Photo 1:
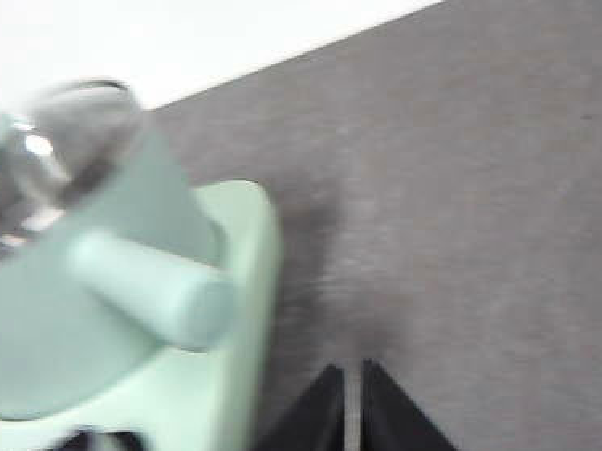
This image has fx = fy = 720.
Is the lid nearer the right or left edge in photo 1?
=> Left.
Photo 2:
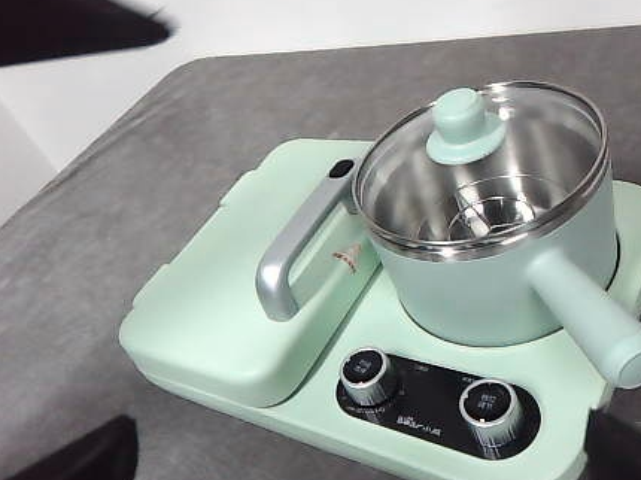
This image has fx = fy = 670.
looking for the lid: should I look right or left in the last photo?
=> Right.
